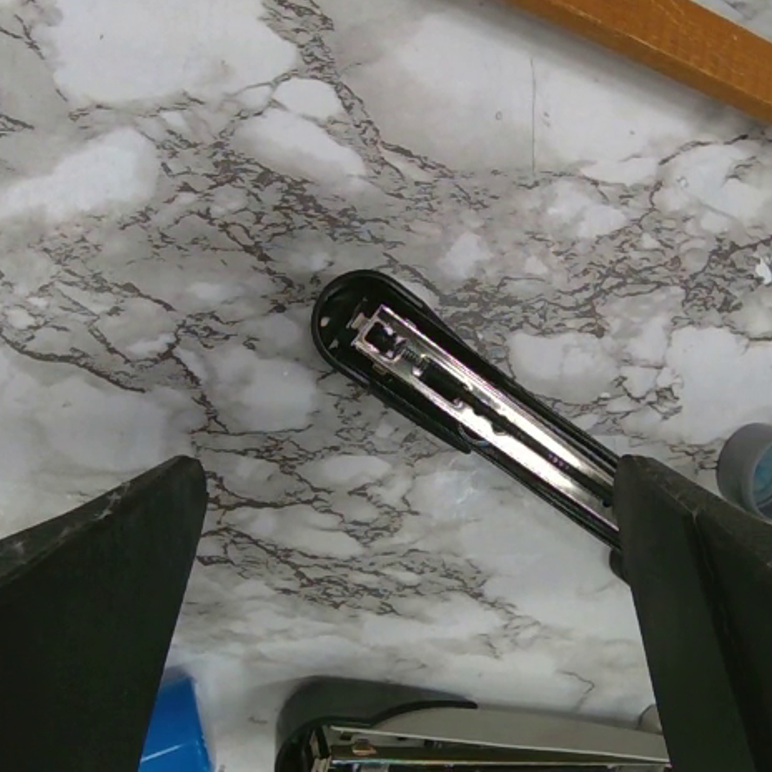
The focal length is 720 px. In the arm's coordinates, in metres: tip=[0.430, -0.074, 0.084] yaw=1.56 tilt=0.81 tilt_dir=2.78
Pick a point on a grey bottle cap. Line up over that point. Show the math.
Grey bottle cap: pixel (766, 468)
Spot straight below the gripper: (343, 419)
Offset right in the image ≈ 0.146 m
Offset up in the image ≈ -0.024 m
Image right, in the arm's axes = (cos(yaw), sin(yaw)) = (cos(1.56), sin(1.56)) = (0.011, 1.000)
Image up, in the arm's axes = (-sin(yaw), cos(yaw)) = (-1.000, 0.011)
Move = offset right * image right + offset up * image up = 0.146 * (0.011, 1.000) + (-0.024) * (-1.000, 0.011) = (0.026, 0.146) m
Goal = tip + move = (0.430, -0.074) + (0.026, 0.146) = (0.456, 0.072) m
Length of the move = sqrt(0.026^2 + 0.146^2) = 0.148 m
Lined up to begin with (within 0.02 m)? 0.148 >= 0.02, so no
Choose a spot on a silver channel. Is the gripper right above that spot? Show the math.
Silver channel: pixel (418, 351)
Spot straight below the gripper: (343, 419)
Offset right in the image ≈ 0.019 m
Offset up in the image ≈ 0.020 m
Image right, in the arm's axes = (cos(yaw), sin(yaw)) = (cos(1.56), sin(1.56)) = (0.011, 1.000)
Image up, in the arm's axes = (-sin(yaw), cos(yaw)) = (-1.000, 0.011)
Move = offset right * image right + offset up * image up = 0.019 * (0.011, 1.000) + 0.020 * (-1.000, 0.011) = (-0.020, 0.019) m
Goal = tip + move = (0.430, -0.074) + (-0.020, 0.019) = (0.410, -0.055) m
Length of the move = sqrt((-0.020)^2 + 0.019^2) = 0.028 m
Lined up (within 0.02 m)? 0.028 >= 0.02, so no
